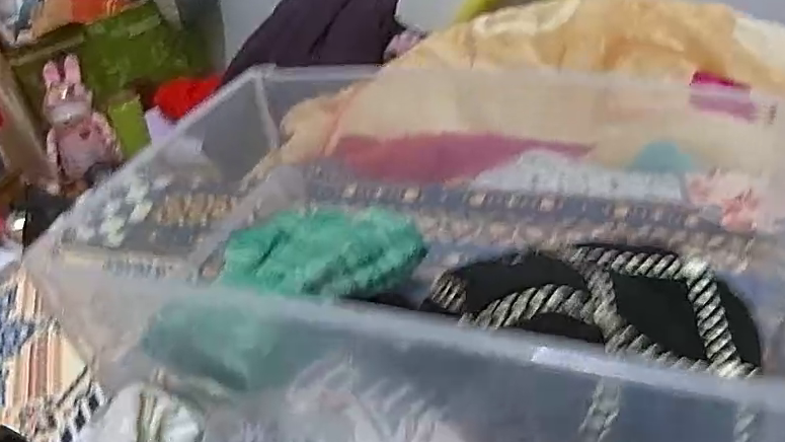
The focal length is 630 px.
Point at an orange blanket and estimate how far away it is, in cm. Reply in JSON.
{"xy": [647, 46], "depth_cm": 68.9}
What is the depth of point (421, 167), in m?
0.312
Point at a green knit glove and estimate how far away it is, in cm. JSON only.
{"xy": [333, 253], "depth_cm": 24.9}
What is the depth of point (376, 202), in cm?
32.7
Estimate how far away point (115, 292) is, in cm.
18.6
